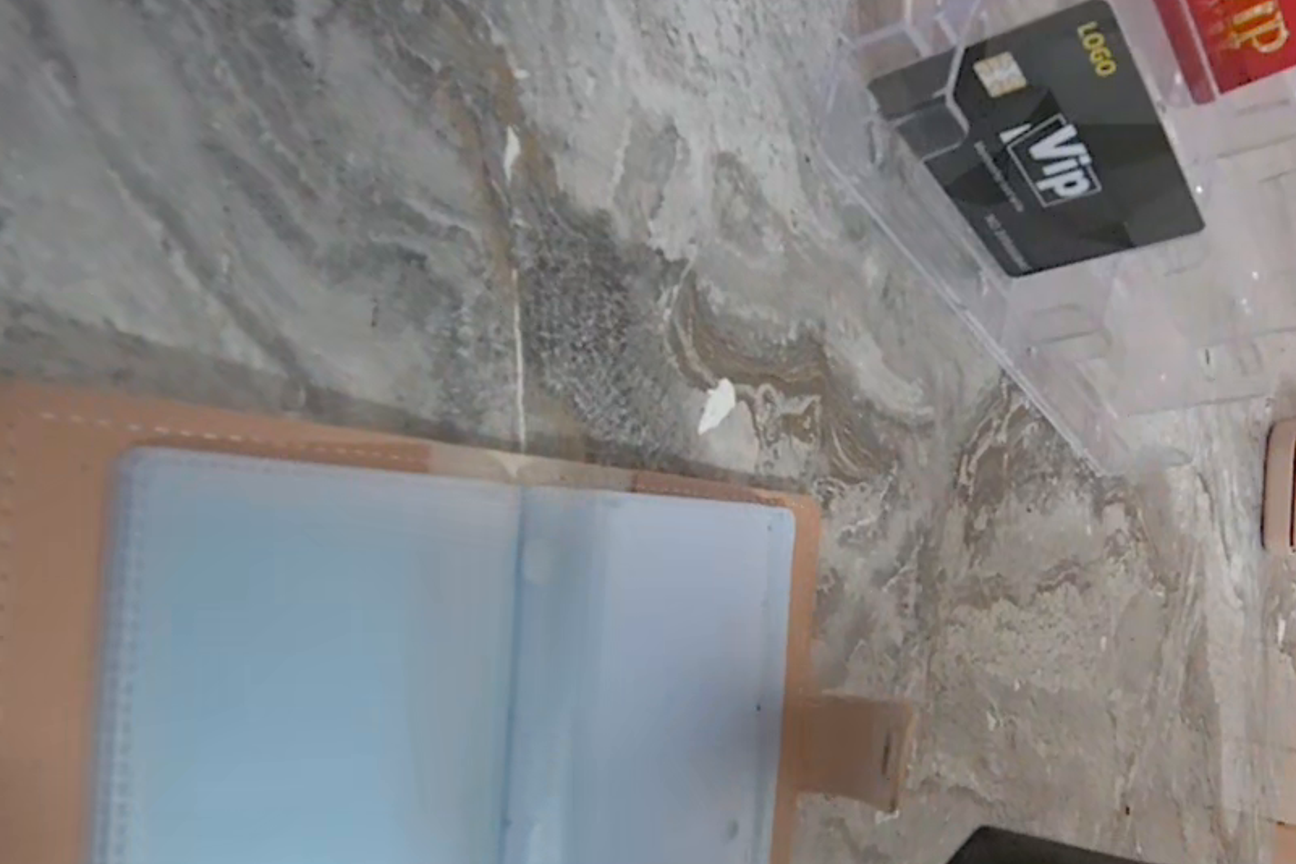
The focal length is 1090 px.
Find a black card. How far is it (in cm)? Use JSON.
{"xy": [1029, 117], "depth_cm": 24.5}
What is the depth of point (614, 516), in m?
0.17
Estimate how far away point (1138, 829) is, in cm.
45.1
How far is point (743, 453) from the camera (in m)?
0.22
